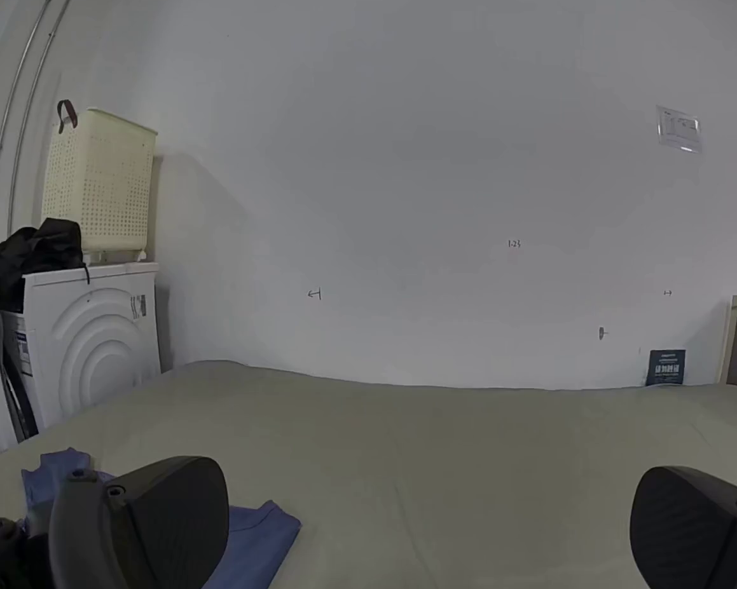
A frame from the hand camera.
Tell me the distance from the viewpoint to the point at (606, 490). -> approx. 47.3 centimetres
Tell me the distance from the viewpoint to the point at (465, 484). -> approx. 55.4 centimetres
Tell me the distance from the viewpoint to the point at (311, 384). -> approx. 108.5 centimetres
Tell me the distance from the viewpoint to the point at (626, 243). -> approx. 99.4 centimetres
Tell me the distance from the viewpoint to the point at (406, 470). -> approx. 61.0 centimetres
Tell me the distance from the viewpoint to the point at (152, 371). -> approx. 116.5 centimetres
